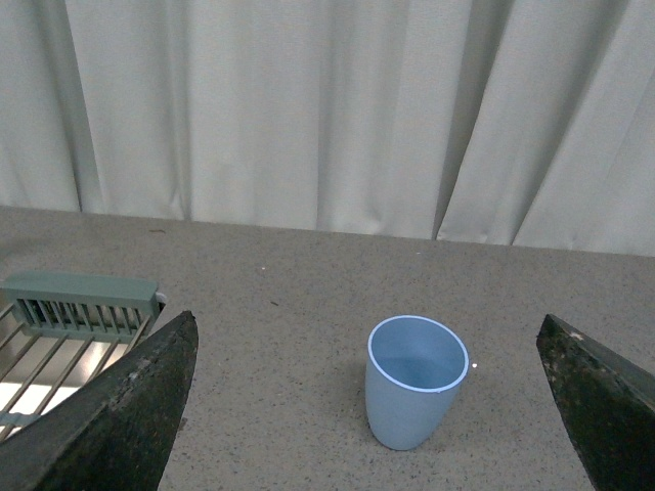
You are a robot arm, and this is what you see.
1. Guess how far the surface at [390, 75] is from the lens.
The camera sees the surface at [390, 75] at a depth of 53.0 centimeters.
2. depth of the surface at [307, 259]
The surface at [307, 259] has a depth from the camera of 59.9 centimeters.
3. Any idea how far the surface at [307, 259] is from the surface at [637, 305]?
The Euclidean distance from the surface at [307, 259] to the surface at [637, 305] measures 46.7 centimeters.
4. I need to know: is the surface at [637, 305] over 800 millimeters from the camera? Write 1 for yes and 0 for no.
0
